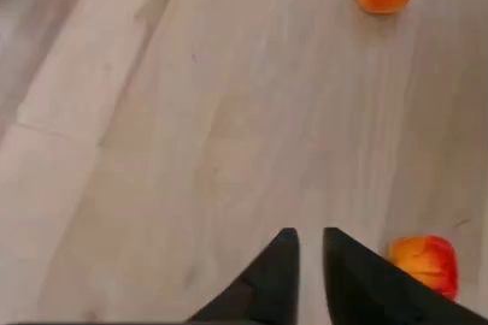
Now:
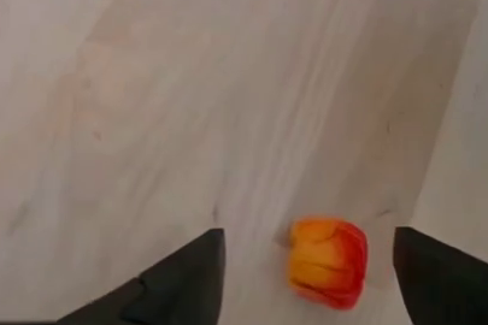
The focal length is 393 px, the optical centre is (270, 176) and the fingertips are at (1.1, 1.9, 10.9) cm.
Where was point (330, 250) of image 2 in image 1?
[426, 260]
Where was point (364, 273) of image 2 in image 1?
[457, 274]
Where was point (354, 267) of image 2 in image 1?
[448, 271]
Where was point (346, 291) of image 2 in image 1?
[446, 290]
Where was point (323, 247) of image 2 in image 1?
[420, 259]
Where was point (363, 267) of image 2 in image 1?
[455, 269]
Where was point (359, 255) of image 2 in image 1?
[450, 261]
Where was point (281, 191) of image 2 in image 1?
[374, 222]
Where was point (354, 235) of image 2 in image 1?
[442, 245]
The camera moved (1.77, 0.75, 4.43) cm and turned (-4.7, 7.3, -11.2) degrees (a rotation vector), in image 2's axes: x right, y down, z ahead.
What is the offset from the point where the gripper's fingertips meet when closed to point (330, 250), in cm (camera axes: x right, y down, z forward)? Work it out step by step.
In image 1: (426, 260)
Lens distortion: small
With the camera's turn undone = (426, 260) rotated by (4.7, -7.3, 11.2) degrees = (354, 247)
Shift in x = 354 - 330 = 24 px
Pixels from centre = 354 - 270 = 84 px
Depth = (focal length * move right - pixels from centre * move ahead) / shift = (393 * 1.77 - 84 * 4.43) / 24 = (695.61 - 372.12) / 24 = 323.49 / 24 = 13.5 cm
Right of the camera = (x - centre x) * depth / focal length = (330 - 270) * 13.5 / 393 = 2.1 cm
Down from the camera = (y - centre y) * depth / focal length = (250 - 176) * 13.5 / 393 = 2.5 cm
Offset = (right, down, depth) - fingertips = (2.1, 2.5, 13.5) - (1.1, 1.9, 10.9) = (1.0, 0.6, 2.6) cm
Between the fingers? no
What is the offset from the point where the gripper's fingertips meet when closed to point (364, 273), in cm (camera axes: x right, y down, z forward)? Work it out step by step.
In image 1: (457, 274)
Lens distortion: small, but there's too little parallax to triangulate reliably
Estimated depth ≈ 13.3 cm
Right of the camera = (x - centre x) * depth / focal length = (364 - 270) * 13.3 / 393 = 3.2 cm
Down from the camera = (y - centre y) * depth / focal length = (273 - 176) * 13.3 / 393 = 3.3 cm
Offset = (right, down, depth) - fingertips = (3.2, 3.3, 13.3) - (1.1, 1.9, 10.9) = (2.1, 1.4, 2.4) cm
Between the fingers? no
